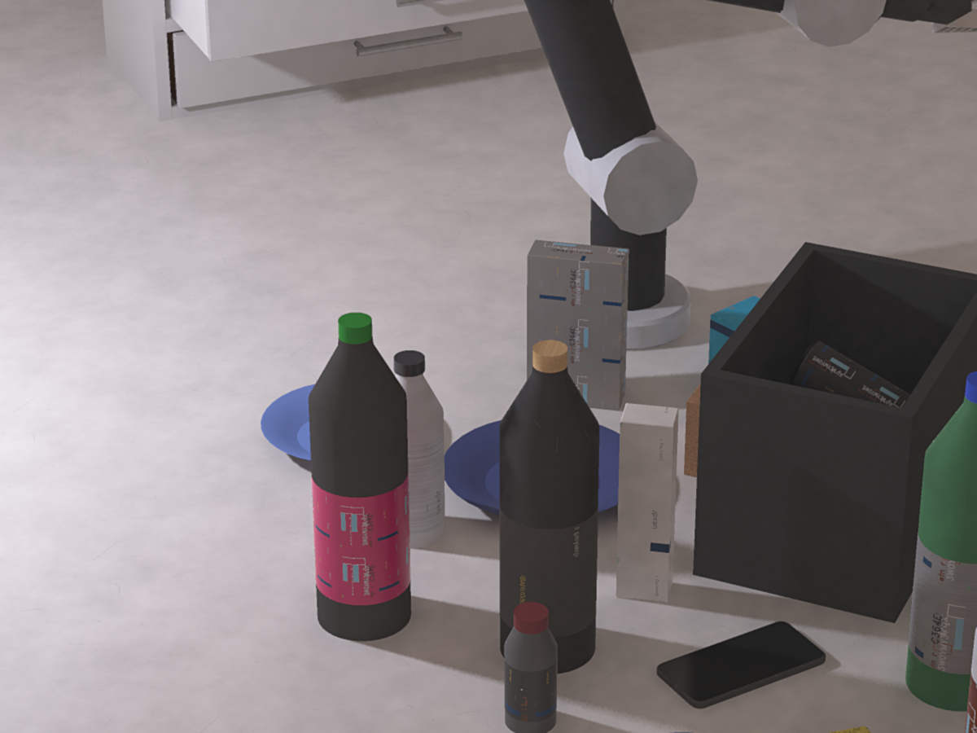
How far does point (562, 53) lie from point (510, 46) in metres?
0.873

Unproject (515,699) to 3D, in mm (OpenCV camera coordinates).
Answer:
(24, 288, 2298)

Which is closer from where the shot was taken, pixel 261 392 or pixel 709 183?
pixel 261 392

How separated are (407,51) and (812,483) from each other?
1326 millimetres

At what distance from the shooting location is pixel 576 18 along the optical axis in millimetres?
2745

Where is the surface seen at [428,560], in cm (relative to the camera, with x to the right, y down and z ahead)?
(-5.8, 18.7, 255.8)

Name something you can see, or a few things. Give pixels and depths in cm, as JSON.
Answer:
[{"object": "box", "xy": [646, 502], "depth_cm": 244.4}, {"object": "phone", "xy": [740, 664], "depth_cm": 239.1}]

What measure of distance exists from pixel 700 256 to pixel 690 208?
0.132m

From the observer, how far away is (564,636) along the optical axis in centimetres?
237.6

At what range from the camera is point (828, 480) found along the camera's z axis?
2422mm

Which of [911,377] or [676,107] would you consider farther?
[676,107]

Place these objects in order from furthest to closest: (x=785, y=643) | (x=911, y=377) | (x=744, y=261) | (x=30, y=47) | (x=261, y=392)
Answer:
(x=30, y=47) > (x=744, y=261) > (x=261, y=392) > (x=911, y=377) > (x=785, y=643)

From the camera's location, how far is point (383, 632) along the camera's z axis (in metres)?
2.440

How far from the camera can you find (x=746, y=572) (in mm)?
2507

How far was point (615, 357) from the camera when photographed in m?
2.781

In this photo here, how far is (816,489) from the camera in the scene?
2.432 metres

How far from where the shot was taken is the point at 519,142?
342.5 cm

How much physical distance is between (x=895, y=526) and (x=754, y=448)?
14.6 centimetres
